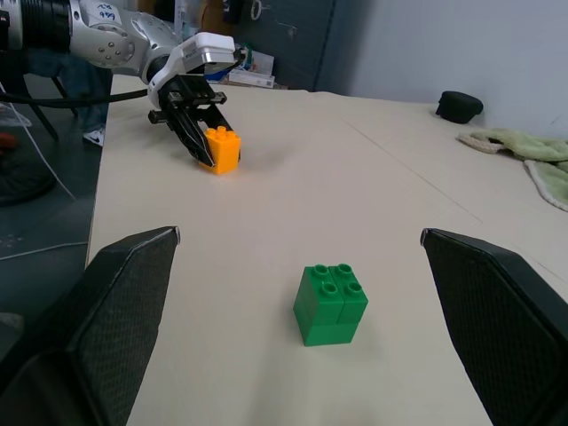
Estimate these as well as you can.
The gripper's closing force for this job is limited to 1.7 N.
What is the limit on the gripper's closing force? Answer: 1.7 N.
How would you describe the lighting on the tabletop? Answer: Fairly even and adequate.
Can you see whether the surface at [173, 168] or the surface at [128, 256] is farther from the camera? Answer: surface at [173, 168]
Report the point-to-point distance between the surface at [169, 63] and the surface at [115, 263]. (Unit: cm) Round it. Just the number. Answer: 34
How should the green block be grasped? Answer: Align the jaws with two opposite flat sides and close them gently.
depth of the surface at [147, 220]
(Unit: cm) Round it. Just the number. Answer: 28
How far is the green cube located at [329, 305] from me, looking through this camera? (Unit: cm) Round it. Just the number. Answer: 19
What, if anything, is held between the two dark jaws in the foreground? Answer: Nothing; they are open.
